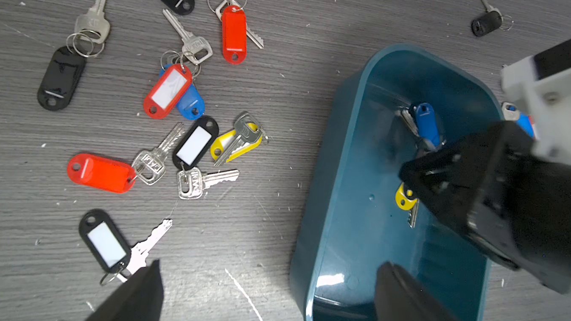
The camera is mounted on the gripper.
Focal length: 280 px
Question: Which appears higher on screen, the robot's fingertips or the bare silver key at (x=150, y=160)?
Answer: the bare silver key at (x=150, y=160)

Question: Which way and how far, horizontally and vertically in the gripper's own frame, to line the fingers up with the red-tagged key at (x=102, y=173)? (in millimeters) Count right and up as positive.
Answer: [-124, -43]

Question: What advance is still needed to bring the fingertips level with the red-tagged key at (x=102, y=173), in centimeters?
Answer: 11.8

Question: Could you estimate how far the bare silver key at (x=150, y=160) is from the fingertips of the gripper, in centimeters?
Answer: 16.7

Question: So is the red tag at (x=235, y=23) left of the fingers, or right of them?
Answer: left

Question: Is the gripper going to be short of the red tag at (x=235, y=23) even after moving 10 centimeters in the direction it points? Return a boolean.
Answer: true

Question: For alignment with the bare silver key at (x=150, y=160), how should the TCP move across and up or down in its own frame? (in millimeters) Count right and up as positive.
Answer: [-91, -43]

